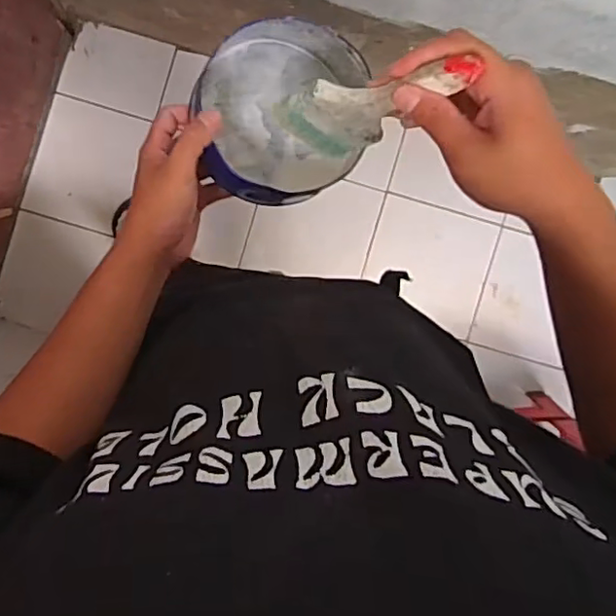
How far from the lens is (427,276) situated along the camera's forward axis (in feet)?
5.110

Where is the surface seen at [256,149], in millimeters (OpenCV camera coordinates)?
(-47, -141, 512)

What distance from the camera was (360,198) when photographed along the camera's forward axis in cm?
143.6

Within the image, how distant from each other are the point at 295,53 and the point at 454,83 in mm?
206

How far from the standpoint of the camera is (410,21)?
913mm

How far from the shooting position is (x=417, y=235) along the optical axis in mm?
1525

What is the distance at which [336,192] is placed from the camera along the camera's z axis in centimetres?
142.0

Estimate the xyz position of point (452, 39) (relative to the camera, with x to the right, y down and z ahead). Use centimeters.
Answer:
(8.3, -16.1, 35.6)

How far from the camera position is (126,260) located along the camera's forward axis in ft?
1.451

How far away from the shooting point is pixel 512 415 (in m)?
0.468

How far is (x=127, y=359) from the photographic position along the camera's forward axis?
458 mm

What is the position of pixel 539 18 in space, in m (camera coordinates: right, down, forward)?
(0.298, -0.386, 0.809)

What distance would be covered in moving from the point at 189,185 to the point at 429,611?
0.311m

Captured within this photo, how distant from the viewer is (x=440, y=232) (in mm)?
1505

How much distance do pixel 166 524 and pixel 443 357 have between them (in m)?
0.242
